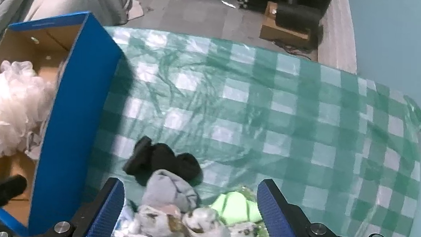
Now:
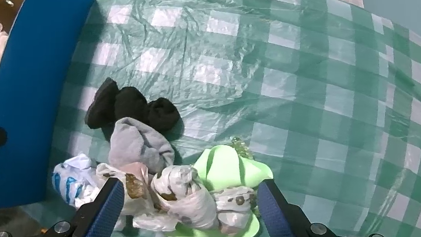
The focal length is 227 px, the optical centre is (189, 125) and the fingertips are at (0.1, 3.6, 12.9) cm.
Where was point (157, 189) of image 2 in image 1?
[189, 225]
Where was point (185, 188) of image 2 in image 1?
[210, 224]
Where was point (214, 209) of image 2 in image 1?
out of view
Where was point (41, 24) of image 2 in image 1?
[81, 79]
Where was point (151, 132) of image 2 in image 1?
[180, 180]
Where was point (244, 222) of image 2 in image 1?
out of view
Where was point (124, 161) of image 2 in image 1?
[162, 204]
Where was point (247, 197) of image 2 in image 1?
[251, 229]
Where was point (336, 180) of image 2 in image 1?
[319, 216]
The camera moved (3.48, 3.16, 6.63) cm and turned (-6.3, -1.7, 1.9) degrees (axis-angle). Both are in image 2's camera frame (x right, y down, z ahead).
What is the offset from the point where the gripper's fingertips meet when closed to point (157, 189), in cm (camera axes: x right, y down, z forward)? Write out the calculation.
Match in image 1: (189, 225)
Lens distortion: small
Without the rotation = (189, 225) rotated by (6.3, 1.7, -1.9) degrees = (198, 196)
Disparity in x = 198 − 157 = 41 px
Pixels from centre = 198 − 189 = 9 px
Depth = (focal length × move right − pixels from centre × move ahead) / disparity = (227 × 3.48 − 9 × 6.63) / 41 = (789.96 − 59.67) / 41 = 730.29 / 41 = 17.8 cm
Right of the camera ≈ -2.6 cm
Down from the camera ≈ 5.2 cm
Offset = (right, down, depth) − fingertips = (-2.6, 5.2, 17.8) − (0.1, 3.6, 12.9) = (-2.7, 1.6, 4.9) cm
Between the fingers? no
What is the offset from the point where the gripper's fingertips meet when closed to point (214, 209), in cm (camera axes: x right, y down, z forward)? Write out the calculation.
Match in image 1: out of view, so can't triangulate
Estimated depth ≈ 16.8 cm
Right of the camera ≈ 1.9 cm
Down from the camera ≈ 6.6 cm
Offset = (right, down, depth) − fingertips = (1.9, 6.6, 16.8) − (0.1, 3.6, 12.9) = (1.8, 3.0, 3.9) cm
Between the fingers? no
